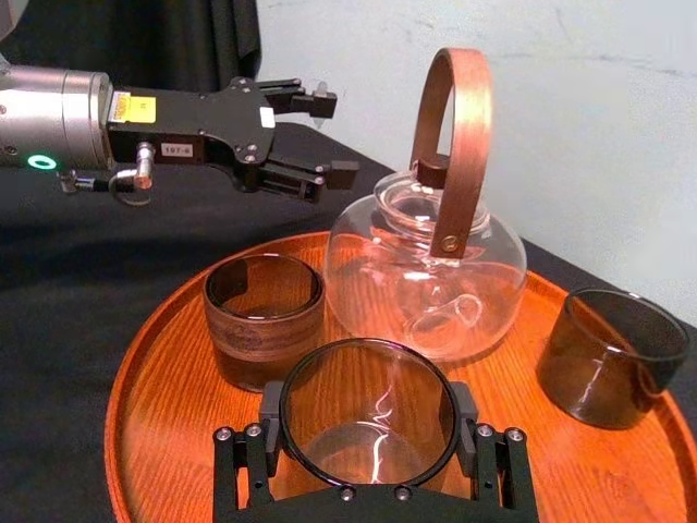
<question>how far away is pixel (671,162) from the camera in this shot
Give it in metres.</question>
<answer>0.336 m</answer>
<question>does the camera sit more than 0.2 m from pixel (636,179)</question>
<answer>yes</answer>
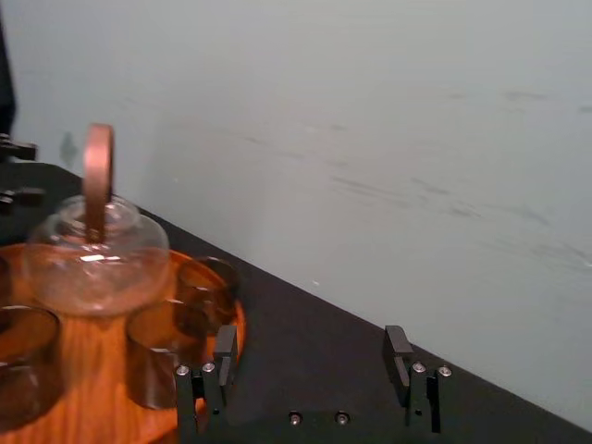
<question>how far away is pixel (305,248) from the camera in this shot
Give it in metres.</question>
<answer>0.492 m</answer>
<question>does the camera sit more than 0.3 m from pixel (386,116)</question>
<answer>yes</answer>
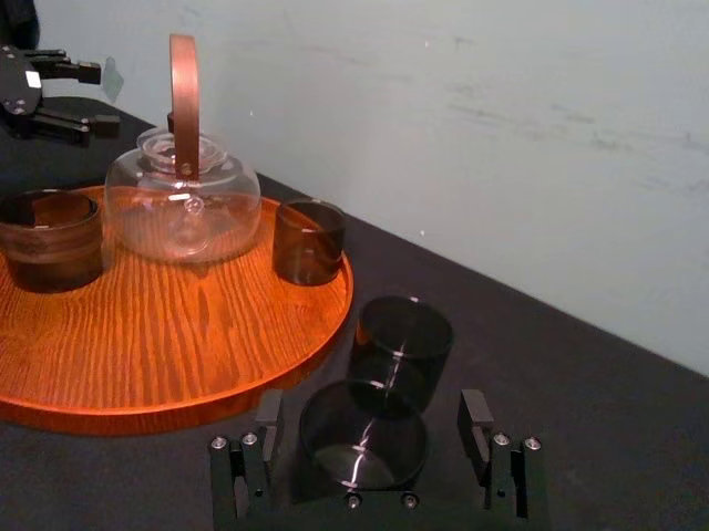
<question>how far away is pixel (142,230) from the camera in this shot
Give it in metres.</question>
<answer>0.367 m</answer>
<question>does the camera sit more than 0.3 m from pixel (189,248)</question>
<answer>yes</answer>
